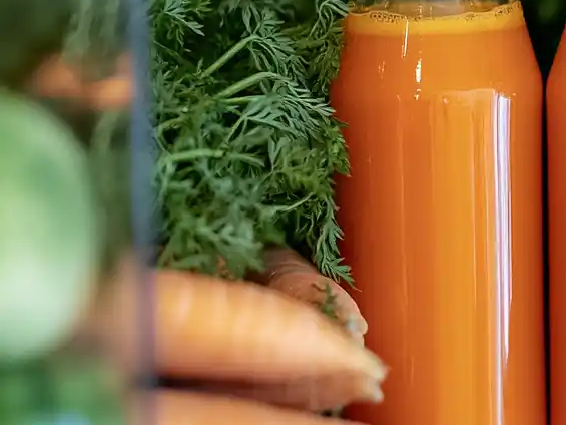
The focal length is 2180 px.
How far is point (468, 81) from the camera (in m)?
0.608
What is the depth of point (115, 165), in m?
0.522
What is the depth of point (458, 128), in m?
0.607
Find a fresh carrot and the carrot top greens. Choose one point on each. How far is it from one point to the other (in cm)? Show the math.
Fresh carrot: pixel (227, 331), depth ≈ 57.7 cm
Carrot top greens: pixel (238, 103), depth ≈ 61.2 cm
Offset in the image plane ≈ 6.0 cm
Depth offset = 61.2 - 57.7 = 3.5 cm
Straight-line distance = √(offset in the image plane² + depth offset²) = √(6.0² + 3.5²) = 6.9 cm
